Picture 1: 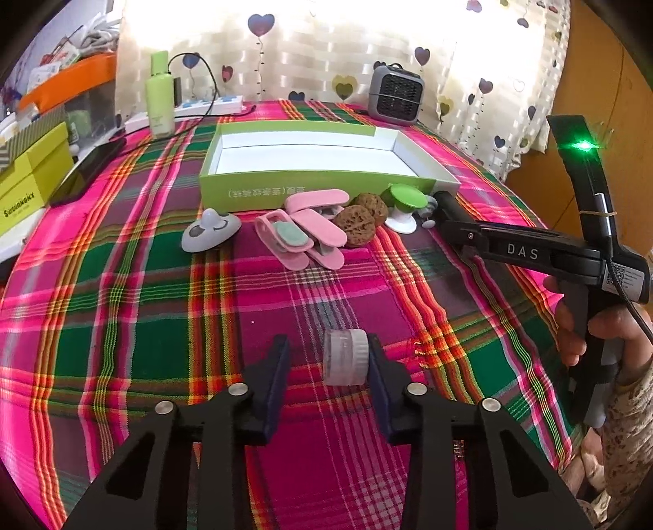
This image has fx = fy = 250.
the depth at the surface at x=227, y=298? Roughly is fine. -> From where the picture was taken, the surface at x=227, y=298 is about 0.14 m away.
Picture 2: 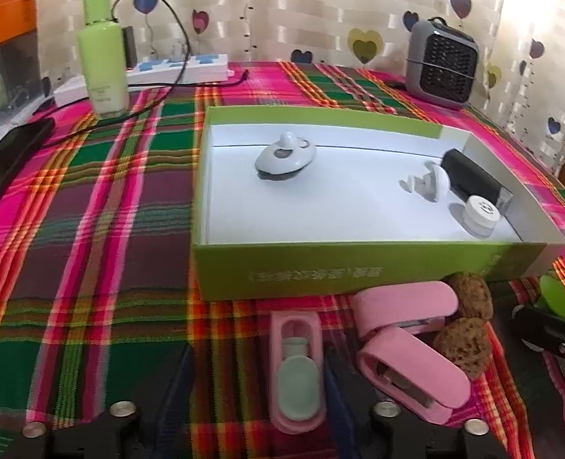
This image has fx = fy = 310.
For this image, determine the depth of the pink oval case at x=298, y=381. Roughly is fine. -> The pink oval case at x=298, y=381 sits 0.11 m from the camera.
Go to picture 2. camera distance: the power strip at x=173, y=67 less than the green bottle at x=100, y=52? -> No.
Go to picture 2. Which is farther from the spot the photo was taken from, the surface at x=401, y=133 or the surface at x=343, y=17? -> Given the surface at x=401, y=133 and the surface at x=343, y=17, the farther one from the lens is the surface at x=343, y=17.
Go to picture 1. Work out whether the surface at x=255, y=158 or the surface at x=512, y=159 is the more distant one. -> Ranking the surface at x=255, y=158 and the surface at x=512, y=159 by depth, the farther comes out as the surface at x=512, y=159.
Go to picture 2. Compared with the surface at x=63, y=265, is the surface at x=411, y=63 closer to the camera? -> No.
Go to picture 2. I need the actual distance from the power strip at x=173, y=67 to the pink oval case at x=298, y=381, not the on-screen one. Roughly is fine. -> The actual distance between the power strip at x=173, y=67 and the pink oval case at x=298, y=381 is close to 0.39 m.
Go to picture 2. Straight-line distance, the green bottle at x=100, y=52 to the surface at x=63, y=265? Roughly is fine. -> The actual distance between the green bottle at x=100, y=52 and the surface at x=63, y=265 is close to 0.23 m.
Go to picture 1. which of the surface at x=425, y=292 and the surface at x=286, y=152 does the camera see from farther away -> Of the two, the surface at x=425, y=292 and the surface at x=286, y=152, the farther is the surface at x=286, y=152.
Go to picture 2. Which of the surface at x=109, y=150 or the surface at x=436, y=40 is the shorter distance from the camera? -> The surface at x=109, y=150 and the surface at x=436, y=40 differ in depth, and the closer of them is the surface at x=109, y=150.
